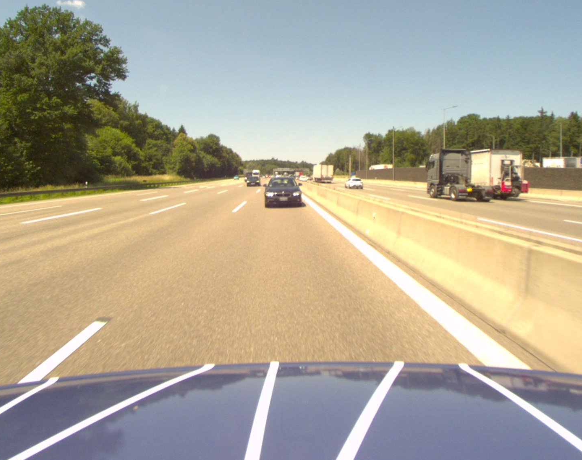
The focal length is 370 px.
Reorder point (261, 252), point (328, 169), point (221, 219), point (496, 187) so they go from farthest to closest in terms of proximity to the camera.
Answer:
1. point (328, 169)
2. point (496, 187)
3. point (221, 219)
4. point (261, 252)

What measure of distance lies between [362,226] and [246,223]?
177 inches

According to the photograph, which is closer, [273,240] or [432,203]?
[273,240]

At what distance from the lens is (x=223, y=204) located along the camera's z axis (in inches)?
825

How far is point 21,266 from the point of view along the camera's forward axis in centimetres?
714

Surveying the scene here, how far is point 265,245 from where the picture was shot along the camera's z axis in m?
8.83

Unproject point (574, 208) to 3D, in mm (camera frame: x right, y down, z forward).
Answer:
(17282, -1437, 23442)

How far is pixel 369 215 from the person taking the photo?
916 centimetres

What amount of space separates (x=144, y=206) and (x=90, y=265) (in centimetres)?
1466

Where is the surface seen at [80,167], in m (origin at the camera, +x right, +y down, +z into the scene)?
(-33.79, -10.03, 56.48)

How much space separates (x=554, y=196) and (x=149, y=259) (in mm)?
34575

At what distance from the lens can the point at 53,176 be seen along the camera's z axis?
46.4 meters

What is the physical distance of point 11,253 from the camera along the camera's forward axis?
8.47 m

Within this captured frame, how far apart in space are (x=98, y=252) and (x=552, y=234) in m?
13.6

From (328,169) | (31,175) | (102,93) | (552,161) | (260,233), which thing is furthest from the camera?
(328,169)

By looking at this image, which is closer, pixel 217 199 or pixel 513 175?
pixel 217 199

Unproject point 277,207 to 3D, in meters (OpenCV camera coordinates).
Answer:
(-0.74, -1.15, 18.25)

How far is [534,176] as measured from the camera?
1027 inches

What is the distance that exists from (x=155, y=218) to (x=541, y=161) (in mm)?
26884

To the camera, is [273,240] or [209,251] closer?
[209,251]

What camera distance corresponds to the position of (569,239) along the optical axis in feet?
37.6

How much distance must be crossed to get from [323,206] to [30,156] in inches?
1721

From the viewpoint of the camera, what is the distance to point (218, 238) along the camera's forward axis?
9898mm
